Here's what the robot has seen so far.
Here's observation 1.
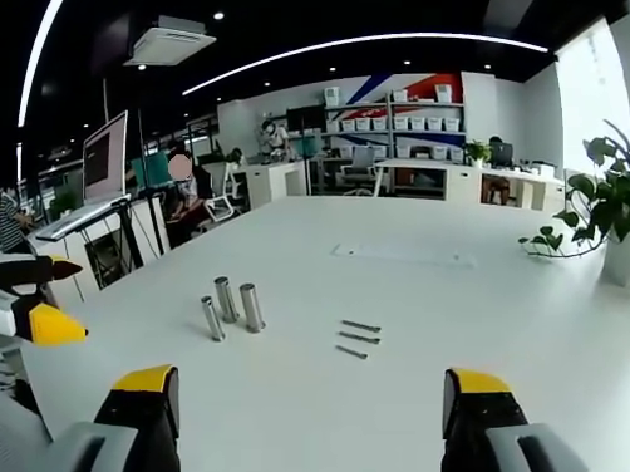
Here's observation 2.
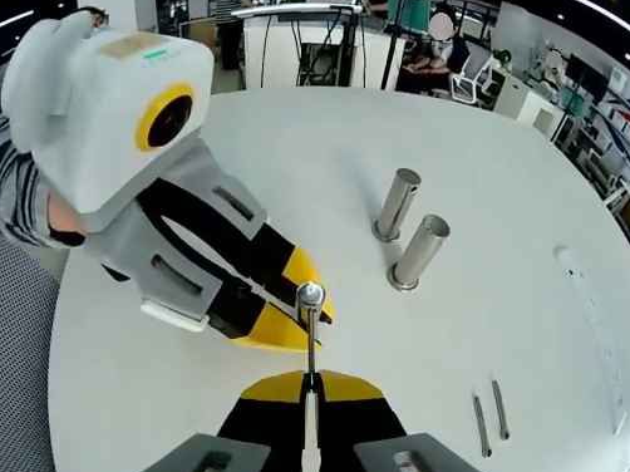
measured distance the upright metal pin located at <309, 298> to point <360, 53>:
203.0 cm
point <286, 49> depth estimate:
154.2 cm
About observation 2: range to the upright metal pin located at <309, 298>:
11.6 cm
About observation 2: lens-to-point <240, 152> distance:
29.2 cm
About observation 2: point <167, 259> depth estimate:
10.1 cm
